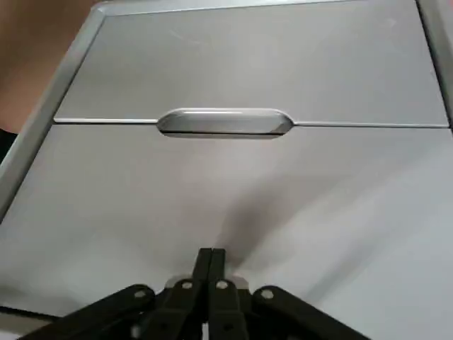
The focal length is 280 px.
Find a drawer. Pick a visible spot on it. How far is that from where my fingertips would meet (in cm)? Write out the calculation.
Where the fingertips would meet: at (213, 263), depth ≈ 15.6 cm
Drawer: at (334, 63), depth ≈ 22.3 cm
Ahead = object depth - fingertip depth = 22.3 - 15.6 = 6.7 cm
Right of the fingertips ≈ 9.5 cm
Down from the fingertips ≈ -14.1 cm
Straight-line distance = √(ahead² + right² + down²) = √(6.7² + 9.5² + (-14.1)²) = 18.3 cm
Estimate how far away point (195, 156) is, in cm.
20.1
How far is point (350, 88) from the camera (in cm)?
20.8
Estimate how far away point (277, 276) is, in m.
0.152
